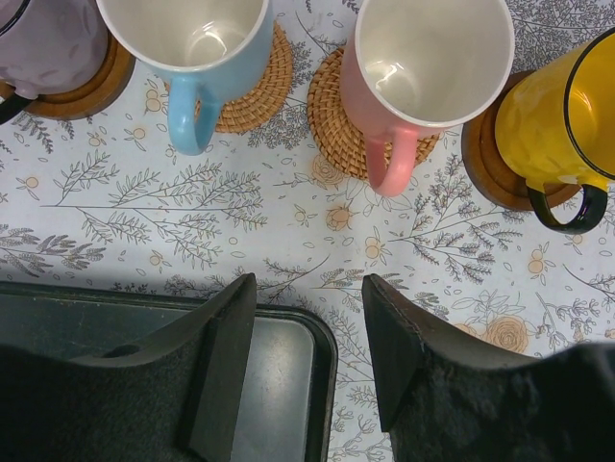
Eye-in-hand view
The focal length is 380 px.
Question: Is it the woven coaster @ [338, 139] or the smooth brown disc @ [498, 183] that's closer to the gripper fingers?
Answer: Closest is the woven coaster.

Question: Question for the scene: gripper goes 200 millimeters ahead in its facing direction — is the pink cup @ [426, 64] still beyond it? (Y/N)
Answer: N

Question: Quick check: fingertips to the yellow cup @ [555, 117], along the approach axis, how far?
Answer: 108 millimeters or so.

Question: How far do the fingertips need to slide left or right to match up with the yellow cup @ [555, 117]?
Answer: 141 millimeters right to line up with the yellow cup @ [555, 117].

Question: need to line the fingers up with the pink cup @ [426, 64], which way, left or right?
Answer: For the pink cup @ [426, 64], it's right.

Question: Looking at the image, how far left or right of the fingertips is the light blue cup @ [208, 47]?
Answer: Best guess: 75 millimeters left.

